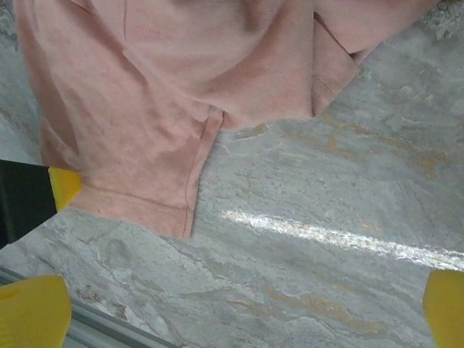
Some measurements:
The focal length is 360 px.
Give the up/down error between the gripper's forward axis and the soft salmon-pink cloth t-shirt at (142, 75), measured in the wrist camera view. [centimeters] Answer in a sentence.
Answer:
Moving 1.2 cm up aligns it.
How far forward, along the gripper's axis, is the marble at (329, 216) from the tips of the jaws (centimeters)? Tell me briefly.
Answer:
11.1 cm ahead.
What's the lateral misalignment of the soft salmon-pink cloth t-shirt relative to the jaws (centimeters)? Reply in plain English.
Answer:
7.3 cm to the left to line up with the soft salmon-pink cloth t-shirt.
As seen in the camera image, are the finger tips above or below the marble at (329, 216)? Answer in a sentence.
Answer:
In the camera image, the finger tips are below the marble at (329, 216).
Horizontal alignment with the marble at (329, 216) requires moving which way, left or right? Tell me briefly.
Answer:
Right, no doubt.
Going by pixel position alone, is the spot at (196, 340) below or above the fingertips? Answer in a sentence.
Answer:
In the image, the spot at (196, 340) is below the fingertips.
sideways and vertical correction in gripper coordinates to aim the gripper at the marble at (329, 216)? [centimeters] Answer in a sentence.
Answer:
In the gripper's frame, pointing the fingers straight at the marble at (329, 216) calls for a shift of 5.1 cm to the right and 5.5 cm down.
